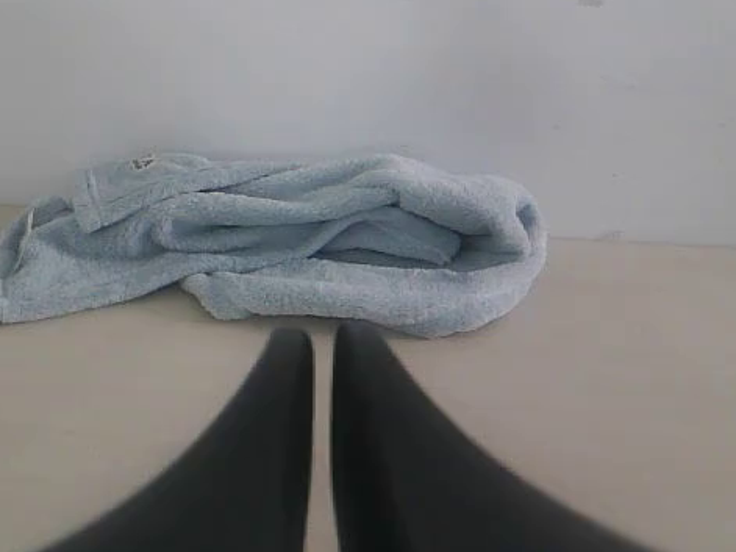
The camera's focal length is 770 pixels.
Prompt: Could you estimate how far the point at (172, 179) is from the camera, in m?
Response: 0.607 meters

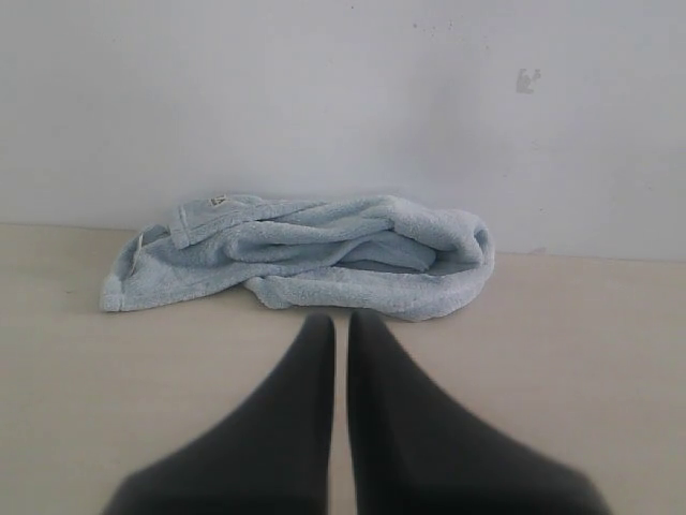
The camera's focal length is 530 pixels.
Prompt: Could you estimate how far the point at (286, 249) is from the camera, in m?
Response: 0.614 meters

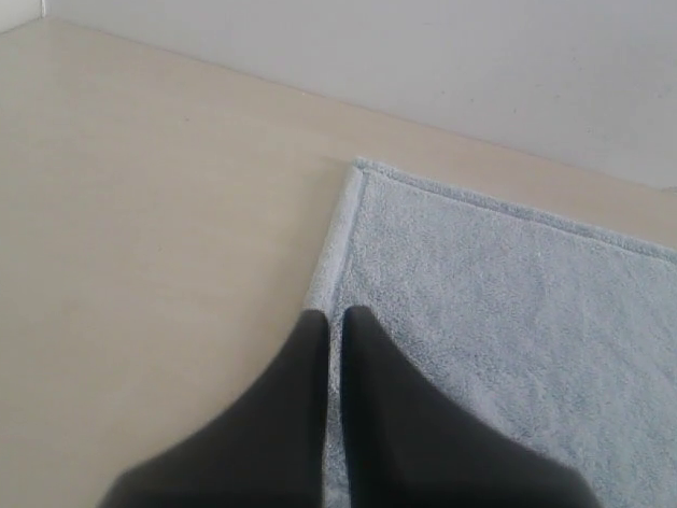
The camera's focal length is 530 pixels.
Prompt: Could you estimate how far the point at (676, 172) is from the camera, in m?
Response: 0.661 meters

